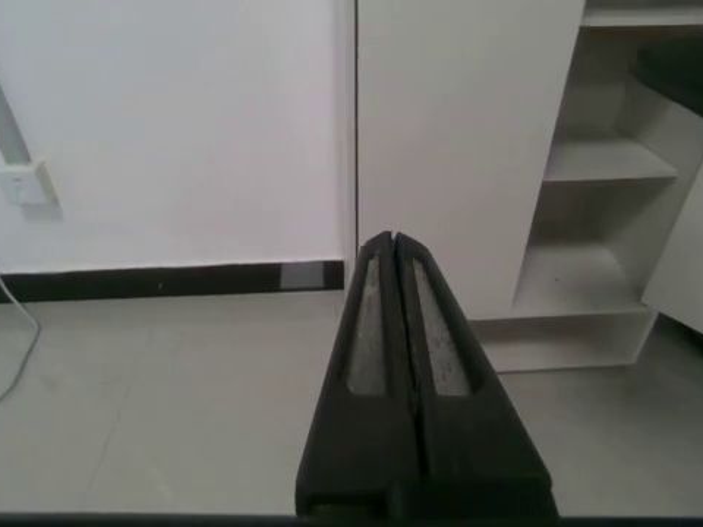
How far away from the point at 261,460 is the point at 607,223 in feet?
2.184

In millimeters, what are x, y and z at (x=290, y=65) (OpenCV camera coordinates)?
(-92, -296, 722)

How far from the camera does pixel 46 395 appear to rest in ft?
2.419

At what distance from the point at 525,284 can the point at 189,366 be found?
55.4 cm

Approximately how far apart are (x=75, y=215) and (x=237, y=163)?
0.298 meters

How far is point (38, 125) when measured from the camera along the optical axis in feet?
2.431

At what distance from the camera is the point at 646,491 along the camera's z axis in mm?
626

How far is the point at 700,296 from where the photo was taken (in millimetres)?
645

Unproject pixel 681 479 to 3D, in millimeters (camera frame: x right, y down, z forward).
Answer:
(445, 292, 639)

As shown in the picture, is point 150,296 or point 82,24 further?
point 150,296

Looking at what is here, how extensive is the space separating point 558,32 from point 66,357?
849mm

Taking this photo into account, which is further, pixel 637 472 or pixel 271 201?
pixel 271 201

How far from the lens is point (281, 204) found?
841 mm

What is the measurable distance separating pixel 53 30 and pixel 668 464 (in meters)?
1.051

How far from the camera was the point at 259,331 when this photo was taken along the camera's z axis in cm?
85.7

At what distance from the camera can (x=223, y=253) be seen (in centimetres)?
88.4

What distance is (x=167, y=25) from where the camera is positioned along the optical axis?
685 millimetres

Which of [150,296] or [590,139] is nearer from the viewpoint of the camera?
[590,139]

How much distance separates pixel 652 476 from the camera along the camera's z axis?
2.105 ft

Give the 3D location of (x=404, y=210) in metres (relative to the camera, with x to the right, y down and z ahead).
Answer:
(0.063, -0.064, 0.586)

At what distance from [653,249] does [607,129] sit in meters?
0.212
